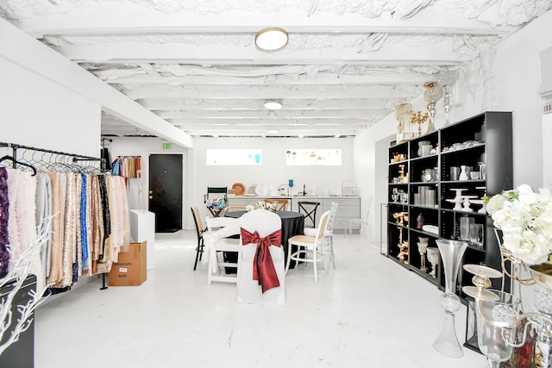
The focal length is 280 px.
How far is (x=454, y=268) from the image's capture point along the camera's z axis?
2.00m

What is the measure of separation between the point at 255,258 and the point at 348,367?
4.17ft

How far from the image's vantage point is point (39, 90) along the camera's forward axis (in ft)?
8.56

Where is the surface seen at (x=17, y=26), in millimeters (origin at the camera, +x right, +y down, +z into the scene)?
(-2226, -1360, 2418)

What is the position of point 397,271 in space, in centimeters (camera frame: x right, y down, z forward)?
(170, 123, 394)

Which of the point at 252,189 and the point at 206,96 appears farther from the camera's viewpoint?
the point at 252,189

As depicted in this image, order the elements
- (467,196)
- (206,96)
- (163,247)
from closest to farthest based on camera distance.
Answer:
(467,196)
(206,96)
(163,247)

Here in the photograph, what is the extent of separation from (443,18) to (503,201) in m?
2.01

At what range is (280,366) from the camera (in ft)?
6.08

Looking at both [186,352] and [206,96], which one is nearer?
[186,352]

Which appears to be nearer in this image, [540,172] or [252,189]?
[540,172]

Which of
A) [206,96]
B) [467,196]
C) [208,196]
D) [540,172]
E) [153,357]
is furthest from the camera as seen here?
[208,196]

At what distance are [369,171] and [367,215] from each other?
1.00 m

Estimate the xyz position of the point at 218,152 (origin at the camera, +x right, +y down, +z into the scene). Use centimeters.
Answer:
(-161, -89, 786)

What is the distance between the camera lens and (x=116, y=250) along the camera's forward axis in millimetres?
3088

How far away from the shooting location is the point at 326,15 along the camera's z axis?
91.4 inches

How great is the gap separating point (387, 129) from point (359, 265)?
2657 millimetres

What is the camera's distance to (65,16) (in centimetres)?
238

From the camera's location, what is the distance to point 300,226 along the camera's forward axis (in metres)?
4.21

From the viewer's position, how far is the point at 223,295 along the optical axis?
3.06m

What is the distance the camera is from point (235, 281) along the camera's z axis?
3.27 m

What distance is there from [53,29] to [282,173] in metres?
5.86

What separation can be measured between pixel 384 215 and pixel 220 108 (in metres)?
4.04
